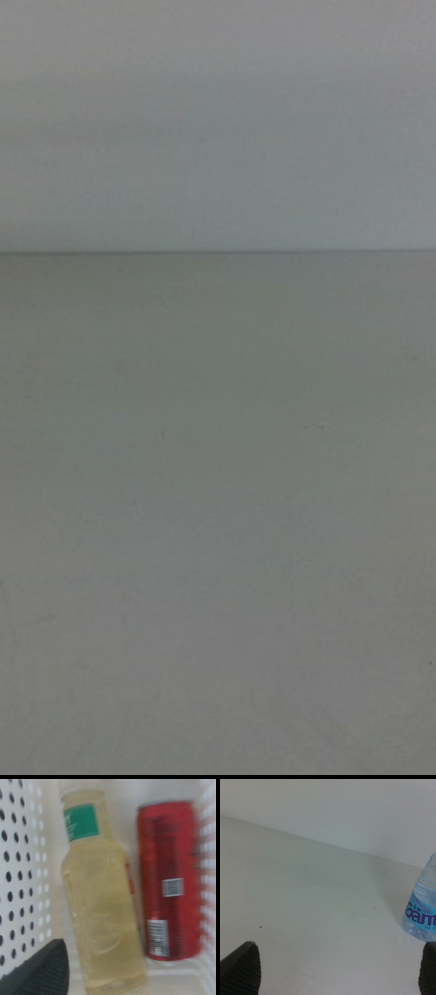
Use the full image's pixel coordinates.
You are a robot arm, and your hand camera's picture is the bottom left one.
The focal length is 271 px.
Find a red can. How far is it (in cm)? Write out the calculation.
Location: (169, 877)
Endpoints: (141, 883), (199, 879)
Size in the image = √((199 - 141)² + (883 - 879)²) = 58 px
Physical size ≈ 5.3 cm
Distance from the camera = focal length · physical size / size in the image = 271 · 5.3 / 58 = 24.8 cm
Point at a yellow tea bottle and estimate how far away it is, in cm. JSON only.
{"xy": [103, 911], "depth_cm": 22.1}
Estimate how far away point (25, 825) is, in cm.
23.4
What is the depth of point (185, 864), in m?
0.23
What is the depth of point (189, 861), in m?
0.23
